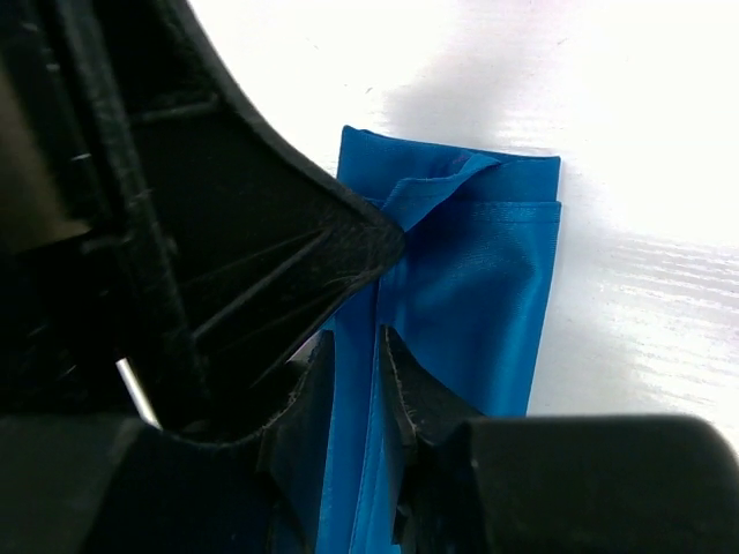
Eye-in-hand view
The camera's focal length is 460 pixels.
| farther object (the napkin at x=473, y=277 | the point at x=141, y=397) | the napkin at x=473, y=277 |
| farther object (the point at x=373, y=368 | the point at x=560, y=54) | the point at x=373, y=368 |
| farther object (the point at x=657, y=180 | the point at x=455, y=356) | the point at x=455, y=356 |
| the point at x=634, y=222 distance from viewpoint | 0.141 m |
